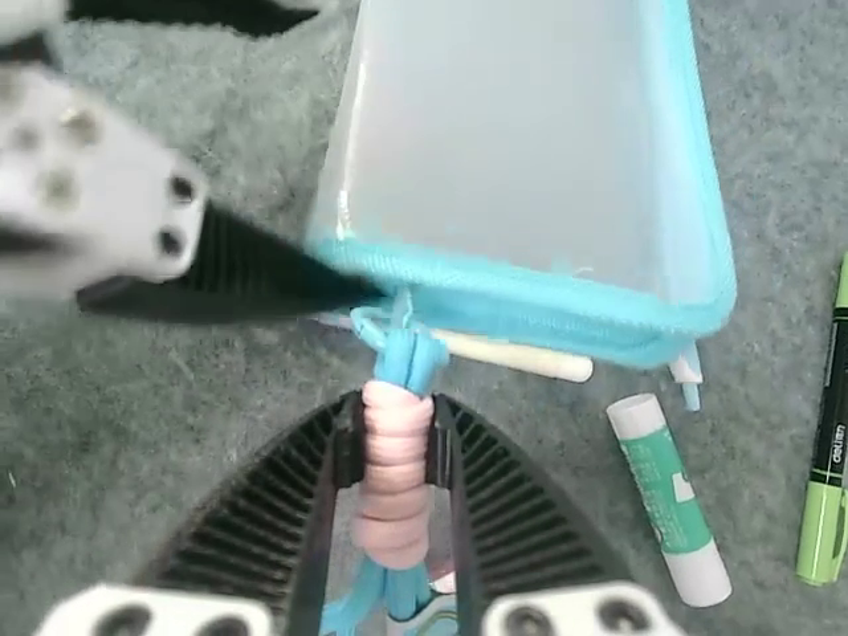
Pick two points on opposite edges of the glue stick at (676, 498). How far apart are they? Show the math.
Actual size ≈ 2.0 cm
Endpoints: (645, 511), (694, 491)
Size in the image = √((694 − 645)² + (511 − 491)²) = 53 px
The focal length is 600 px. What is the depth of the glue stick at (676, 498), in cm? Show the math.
Distance = focal length × actual size / size in the image = 600 × 2.0 / 53 = 22.6 cm
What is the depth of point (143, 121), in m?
0.235
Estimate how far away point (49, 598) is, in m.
0.214
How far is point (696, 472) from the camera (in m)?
0.248
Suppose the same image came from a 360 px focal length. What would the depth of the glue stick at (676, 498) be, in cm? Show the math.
Distance = focal length × actual size / size in the image = 360 × 2.0 / 53 = 13.6 cm
